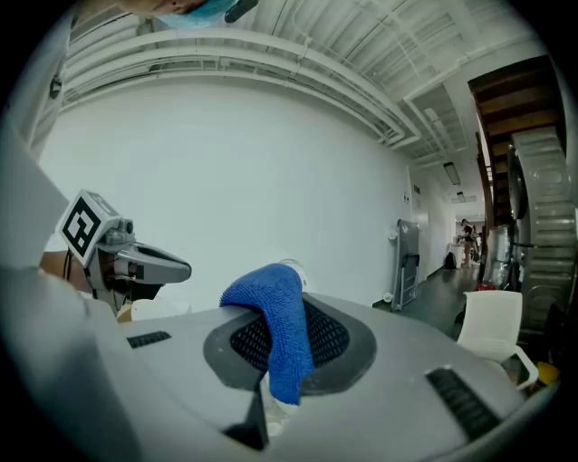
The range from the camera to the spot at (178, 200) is 77.5 centimeters.
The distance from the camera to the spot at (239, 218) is 92.4 centimeters.
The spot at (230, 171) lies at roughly 89.6 centimeters from the camera.
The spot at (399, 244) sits 131.7 centimeters from the camera.
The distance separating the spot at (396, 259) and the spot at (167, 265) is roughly 222.4 centimeters.
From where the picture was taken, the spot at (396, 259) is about 159.0 centimeters away.
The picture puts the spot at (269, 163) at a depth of 99.3 centimeters.
